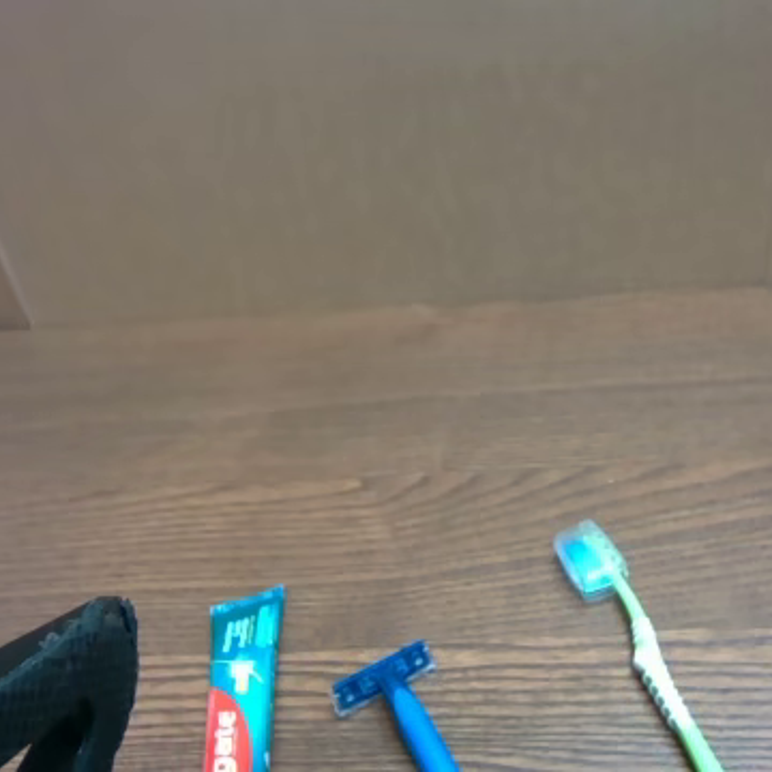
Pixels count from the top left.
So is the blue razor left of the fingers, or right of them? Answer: left
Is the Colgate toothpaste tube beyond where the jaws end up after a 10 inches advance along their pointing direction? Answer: No.
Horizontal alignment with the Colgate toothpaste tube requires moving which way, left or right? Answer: left
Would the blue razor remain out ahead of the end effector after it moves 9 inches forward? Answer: No.
